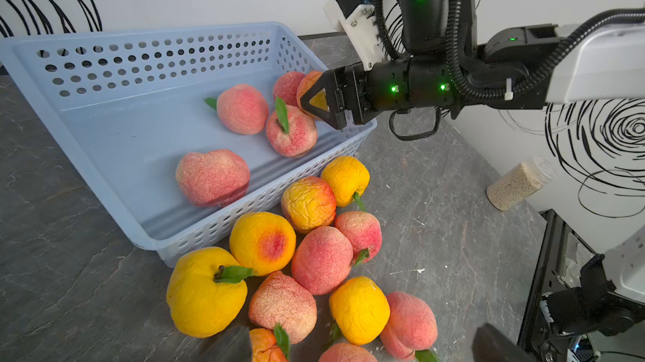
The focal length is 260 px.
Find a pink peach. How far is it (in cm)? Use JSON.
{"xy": [242, 106], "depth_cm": 35.0}
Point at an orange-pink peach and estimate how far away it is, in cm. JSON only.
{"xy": [283, 303], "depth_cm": 25.0}
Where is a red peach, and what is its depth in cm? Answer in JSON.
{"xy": [211, 176], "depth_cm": 28.1}
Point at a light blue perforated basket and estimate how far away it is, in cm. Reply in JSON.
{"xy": [115, 90], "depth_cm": 33.4}
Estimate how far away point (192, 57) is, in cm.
38.0
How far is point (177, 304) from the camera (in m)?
0.22
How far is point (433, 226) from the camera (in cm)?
47.4
